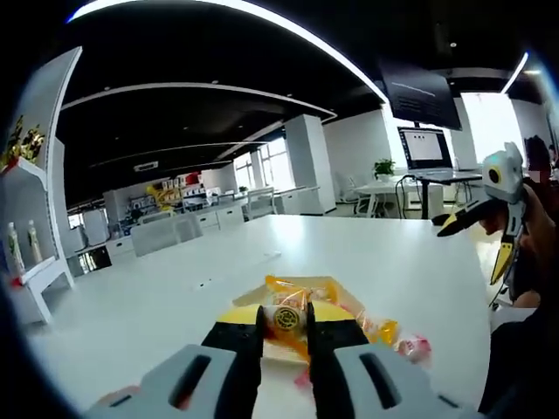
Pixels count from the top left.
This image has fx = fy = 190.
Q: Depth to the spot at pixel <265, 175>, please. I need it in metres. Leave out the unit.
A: 5.48
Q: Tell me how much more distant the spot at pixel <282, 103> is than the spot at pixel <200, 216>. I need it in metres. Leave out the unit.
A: 1.27
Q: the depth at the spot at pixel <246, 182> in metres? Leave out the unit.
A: 5.61
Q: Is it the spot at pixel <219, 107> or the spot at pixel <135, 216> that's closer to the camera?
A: spot at pixel <219, 107>
